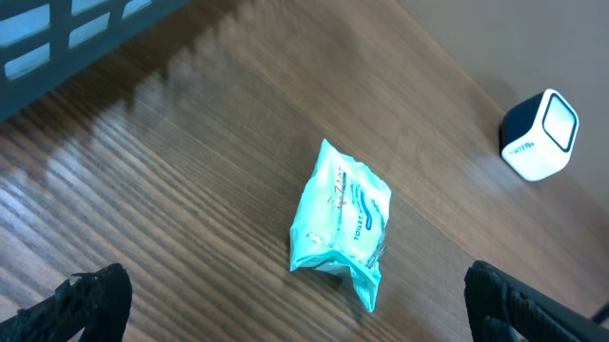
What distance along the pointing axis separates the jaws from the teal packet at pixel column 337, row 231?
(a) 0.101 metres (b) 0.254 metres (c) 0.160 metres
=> (a)
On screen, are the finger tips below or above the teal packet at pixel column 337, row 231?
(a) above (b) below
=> (b)
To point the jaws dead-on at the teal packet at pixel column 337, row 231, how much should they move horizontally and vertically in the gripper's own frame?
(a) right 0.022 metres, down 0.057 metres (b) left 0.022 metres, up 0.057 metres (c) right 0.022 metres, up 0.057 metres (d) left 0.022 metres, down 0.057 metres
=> (a)
